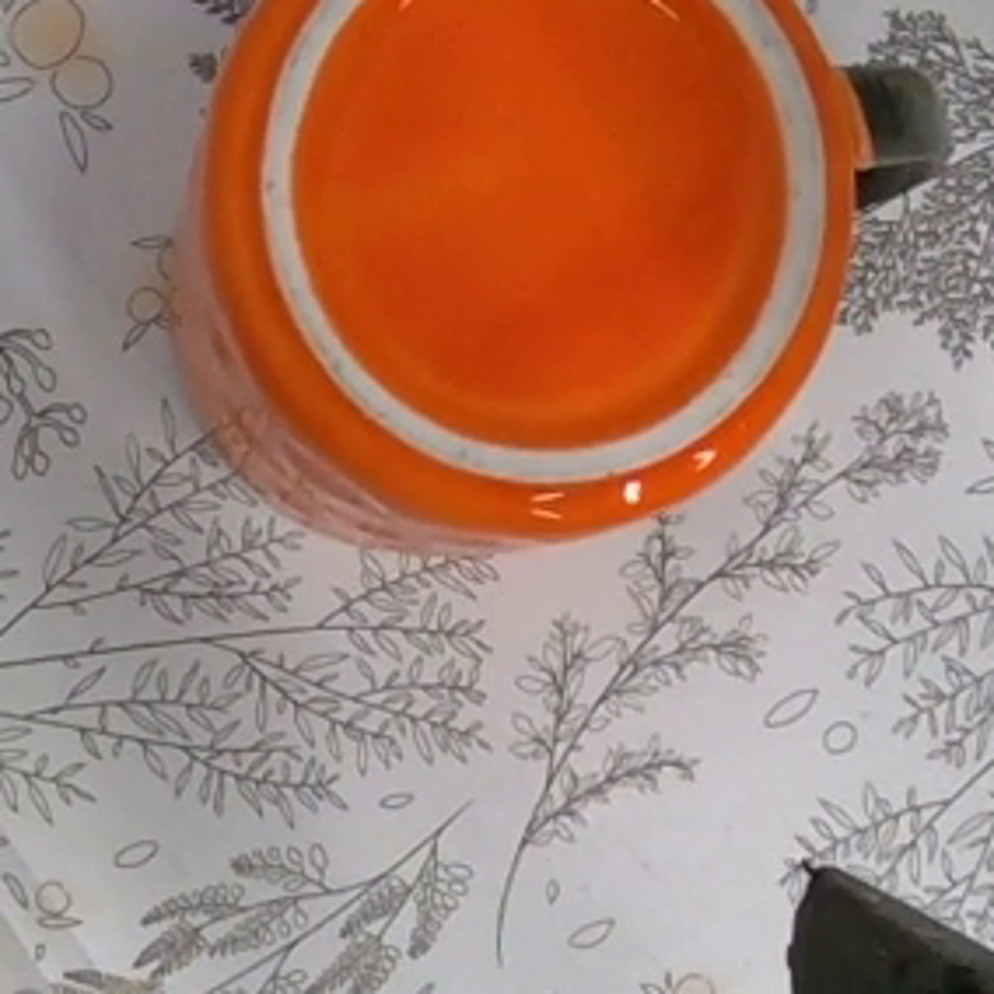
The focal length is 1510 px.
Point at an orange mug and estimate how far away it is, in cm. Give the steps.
Position in the image: (544, 159)
Opposite edges: (231, 46), (792, 397)
Size in the image = √((792 − 231)² + (397 − 46)²) = 662 px
True size ≈ 8.0 cm
Distance = focal length × true size / size in the image = 1510 × 8.0 / 662 = 18.2 cm
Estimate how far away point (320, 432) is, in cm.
18.1
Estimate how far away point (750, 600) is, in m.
0.277
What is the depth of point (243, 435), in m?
0.235
